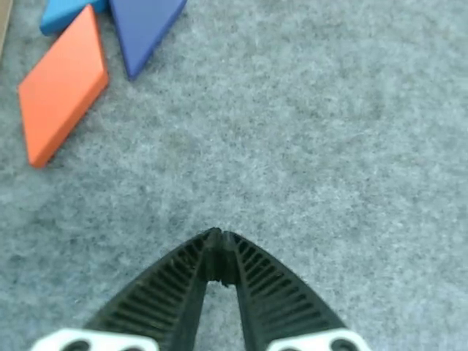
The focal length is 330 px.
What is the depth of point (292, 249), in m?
0.14
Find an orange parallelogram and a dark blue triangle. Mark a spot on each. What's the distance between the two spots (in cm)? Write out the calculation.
Orange parallelogram: at (69, 78), depth: about 13.8 cm
Dark blue triangle: at (143, 21), depth: about 14.4 cm
Gap in the image plane: about 4.0 cm
Depth gap = 14.4 - 13.8 = 0.6 cm
Distance = sqrt(gap in the image plane^2 + depth gap^2) = sqrt(4.0^2 + 0.6^2) = 4.0 cm
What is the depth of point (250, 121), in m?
0.15
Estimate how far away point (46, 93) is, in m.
0.14
